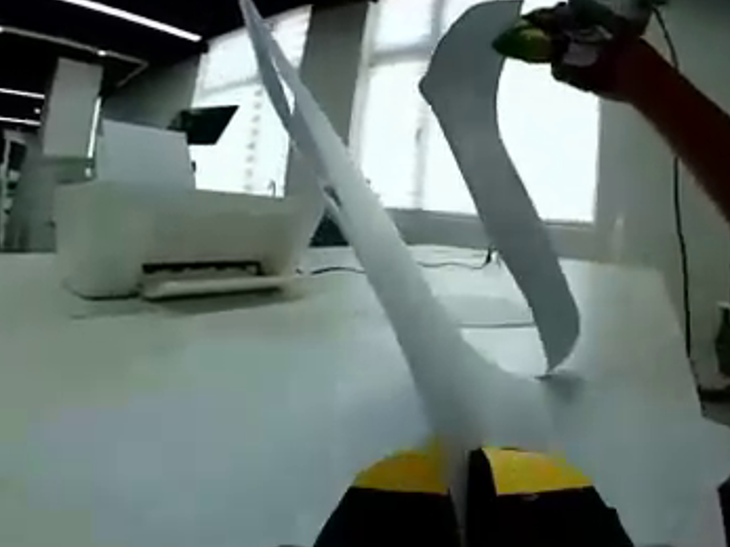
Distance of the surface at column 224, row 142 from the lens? 4.102 m
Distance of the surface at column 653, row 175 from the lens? 1.990 m
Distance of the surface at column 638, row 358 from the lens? 0.394 m
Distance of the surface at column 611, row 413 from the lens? 0.271 m
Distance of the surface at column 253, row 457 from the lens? 0.219 m
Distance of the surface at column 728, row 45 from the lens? 1.589 m
